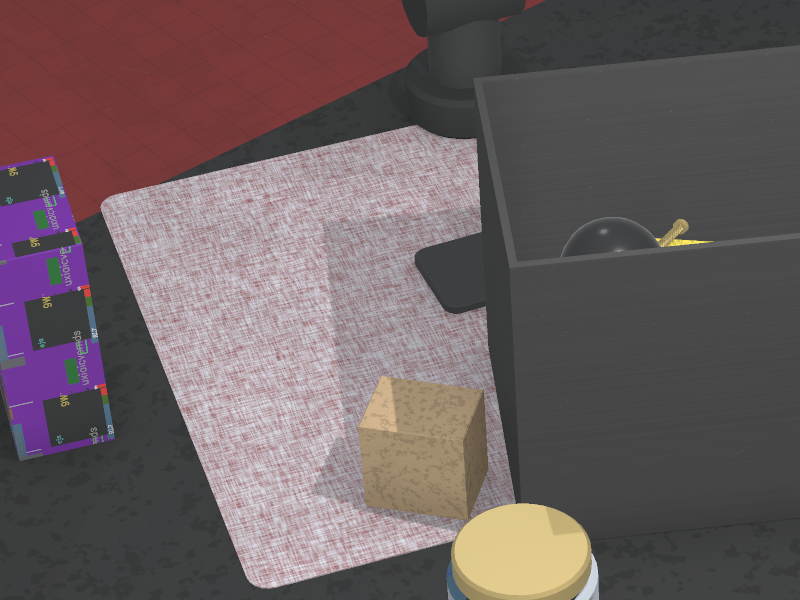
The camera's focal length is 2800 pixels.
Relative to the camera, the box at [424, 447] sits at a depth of 1.74 metres.
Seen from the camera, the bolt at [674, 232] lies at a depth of 1.80 metres.
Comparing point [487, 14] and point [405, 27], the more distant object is point [405, 27].
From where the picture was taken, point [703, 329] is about 1.66 metres away.
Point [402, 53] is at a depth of 3.33 metres.
